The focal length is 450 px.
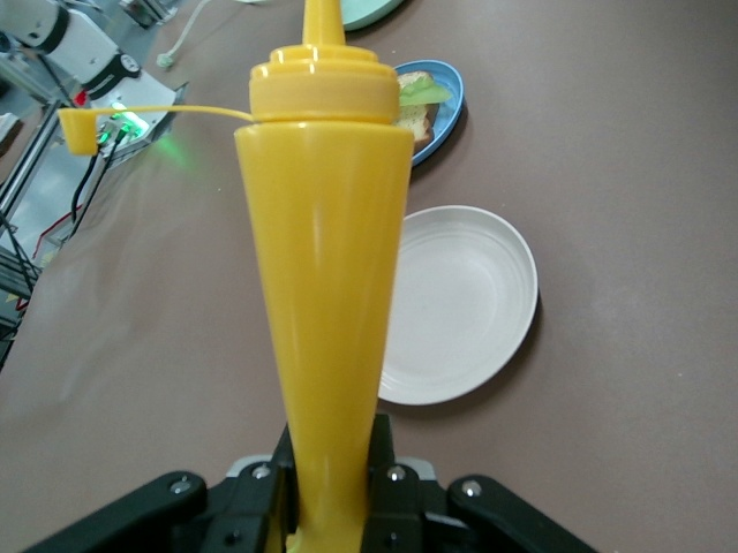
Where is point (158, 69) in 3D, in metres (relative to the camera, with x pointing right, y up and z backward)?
(-0.593, 0.581, -1.229)

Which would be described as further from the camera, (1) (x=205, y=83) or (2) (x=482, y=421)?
(1) (x=205, y=83)

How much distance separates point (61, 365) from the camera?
0.696 meters

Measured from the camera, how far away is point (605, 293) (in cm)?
35.2

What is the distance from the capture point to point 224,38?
1101 millimetres

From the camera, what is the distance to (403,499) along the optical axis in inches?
4.15

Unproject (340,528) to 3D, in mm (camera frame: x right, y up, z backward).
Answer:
(-9, -74, -132)

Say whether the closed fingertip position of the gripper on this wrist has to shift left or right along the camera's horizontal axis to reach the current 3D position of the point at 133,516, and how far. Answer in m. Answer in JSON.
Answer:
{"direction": "left", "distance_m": 0.043}

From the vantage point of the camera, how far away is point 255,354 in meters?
0.507

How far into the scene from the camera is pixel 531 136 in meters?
0.470

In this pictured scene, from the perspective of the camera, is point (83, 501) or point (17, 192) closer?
point (83, 501)

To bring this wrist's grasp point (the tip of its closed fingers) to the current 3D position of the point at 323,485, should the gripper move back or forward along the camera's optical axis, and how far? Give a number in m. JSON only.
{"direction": "back", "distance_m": 0.037}

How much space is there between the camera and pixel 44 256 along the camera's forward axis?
0.951 m

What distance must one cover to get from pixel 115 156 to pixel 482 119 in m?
0.873

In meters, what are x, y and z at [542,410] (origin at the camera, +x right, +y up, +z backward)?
(0.127, -0.099, -0.331)

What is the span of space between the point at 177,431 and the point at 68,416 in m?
0.234

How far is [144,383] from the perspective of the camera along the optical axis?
576 mm

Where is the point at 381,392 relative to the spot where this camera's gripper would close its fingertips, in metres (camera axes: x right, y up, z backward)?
(0.019, -0.036, -0.213)

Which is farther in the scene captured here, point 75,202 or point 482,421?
point 75,202

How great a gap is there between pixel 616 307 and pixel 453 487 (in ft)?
0.948

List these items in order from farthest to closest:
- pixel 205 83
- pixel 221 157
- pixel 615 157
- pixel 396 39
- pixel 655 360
pixel 205 83, pixel 221 157, pixel 396 39, pixel 615 157, pixel 655 360

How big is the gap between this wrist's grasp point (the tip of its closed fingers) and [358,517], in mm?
34

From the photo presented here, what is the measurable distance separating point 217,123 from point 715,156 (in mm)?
795

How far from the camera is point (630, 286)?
0.346 m

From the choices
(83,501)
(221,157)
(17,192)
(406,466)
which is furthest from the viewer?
(17,192)

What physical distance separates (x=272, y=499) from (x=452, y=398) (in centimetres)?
25.5

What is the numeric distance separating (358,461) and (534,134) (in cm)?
43.6
